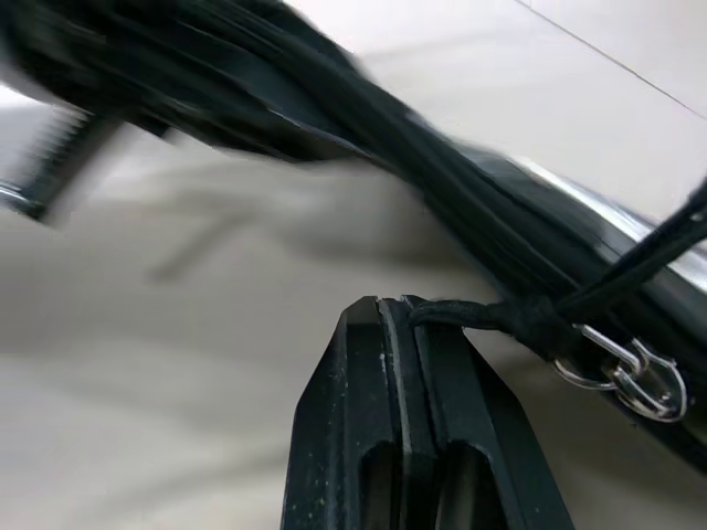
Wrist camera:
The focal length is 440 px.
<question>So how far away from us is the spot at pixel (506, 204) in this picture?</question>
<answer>8.0cm</answer>
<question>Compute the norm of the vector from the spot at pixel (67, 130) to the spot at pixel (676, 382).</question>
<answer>13.9cm</answer>
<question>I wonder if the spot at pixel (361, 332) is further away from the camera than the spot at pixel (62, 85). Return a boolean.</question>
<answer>False</answer>
